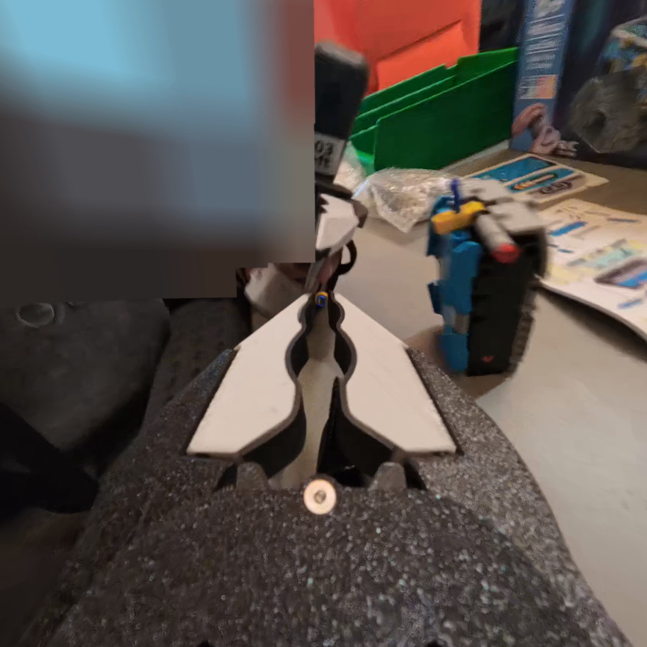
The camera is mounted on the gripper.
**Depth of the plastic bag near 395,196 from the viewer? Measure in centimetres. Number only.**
33.7

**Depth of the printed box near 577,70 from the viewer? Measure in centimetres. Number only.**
30.3

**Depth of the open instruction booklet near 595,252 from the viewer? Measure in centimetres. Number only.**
23.2

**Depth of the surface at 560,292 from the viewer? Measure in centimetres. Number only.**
21.3

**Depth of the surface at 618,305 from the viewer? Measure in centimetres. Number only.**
18.4

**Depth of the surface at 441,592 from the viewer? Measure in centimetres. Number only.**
4.0

